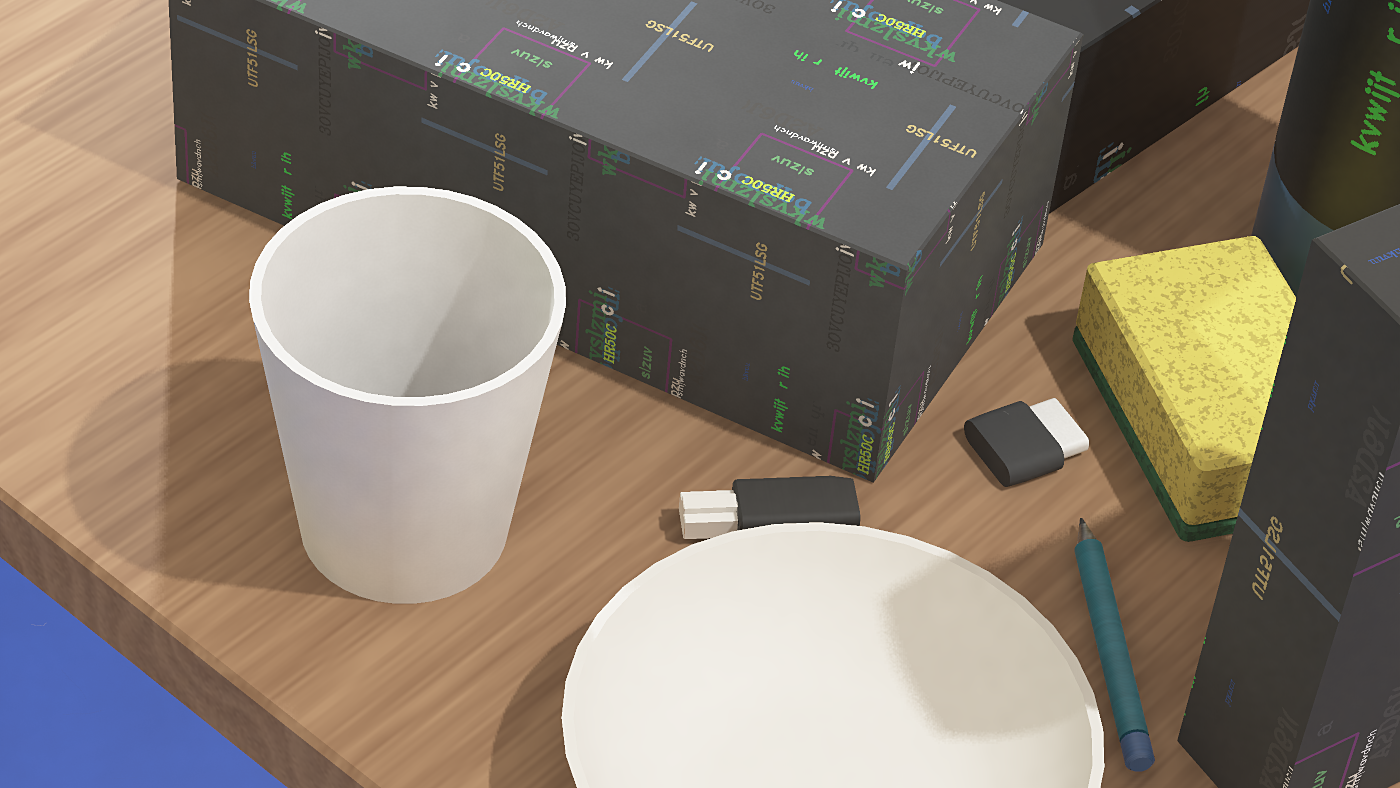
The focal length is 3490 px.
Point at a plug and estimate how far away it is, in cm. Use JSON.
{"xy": [769, 505], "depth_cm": 96.0}
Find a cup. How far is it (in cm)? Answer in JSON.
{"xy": [406, 333], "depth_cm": 95.2}
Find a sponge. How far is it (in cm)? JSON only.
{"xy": [1188, 368], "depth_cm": 98.1}
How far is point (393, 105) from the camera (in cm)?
98.4
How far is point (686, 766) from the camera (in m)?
0.904
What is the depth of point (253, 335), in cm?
100.9
